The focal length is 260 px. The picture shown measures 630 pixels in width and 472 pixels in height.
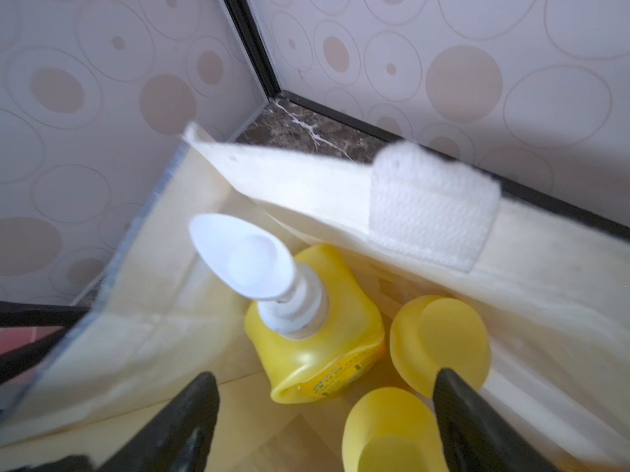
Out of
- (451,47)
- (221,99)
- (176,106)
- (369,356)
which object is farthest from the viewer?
(221,99)

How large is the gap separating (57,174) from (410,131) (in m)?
0.605

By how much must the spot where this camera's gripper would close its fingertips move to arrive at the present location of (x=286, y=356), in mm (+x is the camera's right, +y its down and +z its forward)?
(-20, 14, 56)

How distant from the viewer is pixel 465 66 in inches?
13.32

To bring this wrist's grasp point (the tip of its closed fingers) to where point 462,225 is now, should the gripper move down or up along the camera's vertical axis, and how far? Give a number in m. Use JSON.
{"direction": "up", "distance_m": 0.053}

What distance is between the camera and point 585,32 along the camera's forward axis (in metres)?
0.243

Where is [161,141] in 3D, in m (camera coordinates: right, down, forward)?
(-0.308, -0.177, 0.544)

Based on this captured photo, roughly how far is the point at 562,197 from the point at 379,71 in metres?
0.330

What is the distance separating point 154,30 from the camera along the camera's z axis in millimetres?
455

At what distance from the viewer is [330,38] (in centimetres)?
44.9

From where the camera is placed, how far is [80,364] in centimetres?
11.1

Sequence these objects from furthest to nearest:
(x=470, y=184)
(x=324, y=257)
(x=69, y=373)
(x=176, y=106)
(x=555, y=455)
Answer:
(x=176, y=106), (x=555, y=455), (x=324, y=257), (x=69, y=373), (x=470, y=184)

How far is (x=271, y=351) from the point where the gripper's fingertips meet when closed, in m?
0.074

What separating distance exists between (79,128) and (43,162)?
0.071m

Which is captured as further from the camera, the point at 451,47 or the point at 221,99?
the point at 221,99

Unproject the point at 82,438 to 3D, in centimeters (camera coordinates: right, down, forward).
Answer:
(-10.3, 8.4, 12.2)

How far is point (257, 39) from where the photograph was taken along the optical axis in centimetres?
56.0

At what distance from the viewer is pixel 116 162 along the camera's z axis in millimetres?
503

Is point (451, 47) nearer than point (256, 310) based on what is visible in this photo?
No

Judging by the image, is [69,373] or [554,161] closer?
[69,373]

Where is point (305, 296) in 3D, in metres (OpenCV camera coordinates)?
(-0.004, 0.027, 0.126)

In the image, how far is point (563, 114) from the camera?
0.303 m

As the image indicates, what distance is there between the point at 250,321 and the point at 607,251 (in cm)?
17.1

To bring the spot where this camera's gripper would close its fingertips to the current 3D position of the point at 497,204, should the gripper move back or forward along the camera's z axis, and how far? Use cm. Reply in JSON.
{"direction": "back", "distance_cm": 2.3}

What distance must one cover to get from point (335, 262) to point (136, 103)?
0.516 meters

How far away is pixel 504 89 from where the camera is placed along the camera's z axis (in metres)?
0.326

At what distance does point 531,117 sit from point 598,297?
35.8cm
